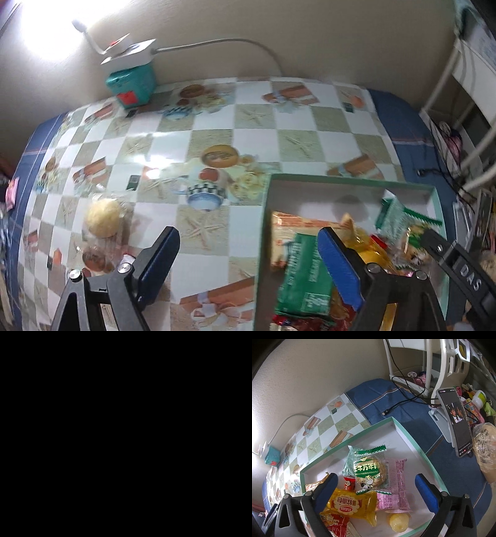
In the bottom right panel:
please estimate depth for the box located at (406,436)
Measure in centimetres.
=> 19.4 centimetres
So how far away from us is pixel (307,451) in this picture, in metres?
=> 0.260 metres
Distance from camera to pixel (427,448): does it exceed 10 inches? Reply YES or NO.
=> NO
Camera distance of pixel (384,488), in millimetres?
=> 136 millimetres
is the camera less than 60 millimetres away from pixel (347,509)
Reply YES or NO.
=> NO
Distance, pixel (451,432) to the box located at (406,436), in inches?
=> 4.3 inches
